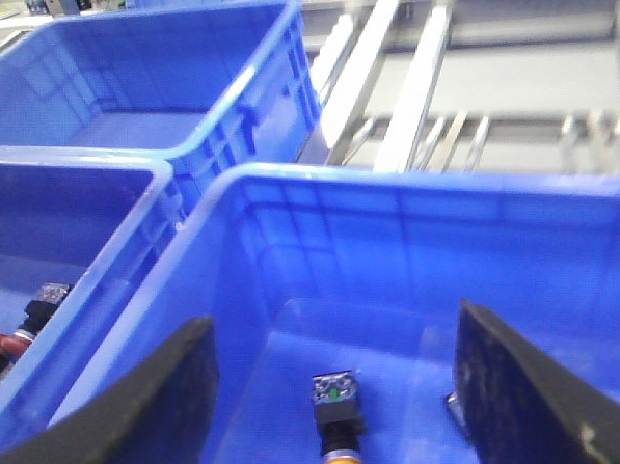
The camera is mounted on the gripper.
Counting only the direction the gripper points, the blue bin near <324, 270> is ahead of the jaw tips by 0.31 m.
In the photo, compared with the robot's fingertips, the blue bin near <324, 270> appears higher.
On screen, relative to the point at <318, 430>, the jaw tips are higher.
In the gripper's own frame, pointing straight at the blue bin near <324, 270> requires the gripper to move down.
